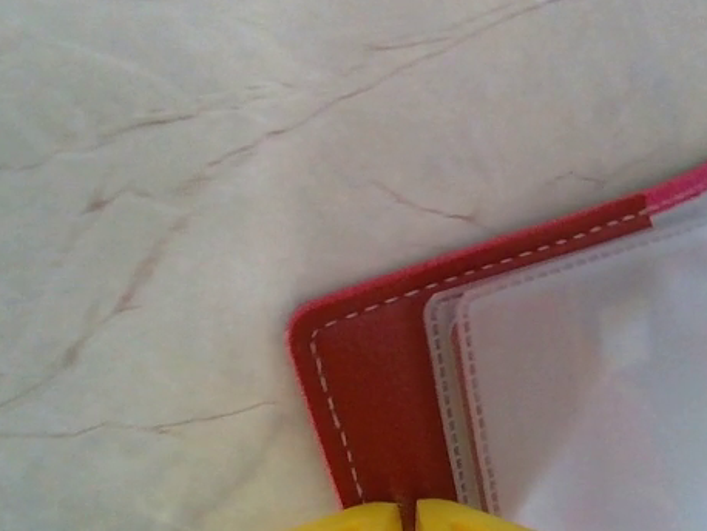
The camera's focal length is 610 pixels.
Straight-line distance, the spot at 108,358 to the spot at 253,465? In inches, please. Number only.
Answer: 1.0
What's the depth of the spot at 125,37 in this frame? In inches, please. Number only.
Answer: 2.8
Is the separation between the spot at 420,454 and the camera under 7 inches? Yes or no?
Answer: yes
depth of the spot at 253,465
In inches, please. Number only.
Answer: 3.3
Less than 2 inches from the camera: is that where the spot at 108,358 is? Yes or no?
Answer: no
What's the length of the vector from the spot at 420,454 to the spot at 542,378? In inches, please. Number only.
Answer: 0.9
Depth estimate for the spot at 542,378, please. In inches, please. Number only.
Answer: 3.6
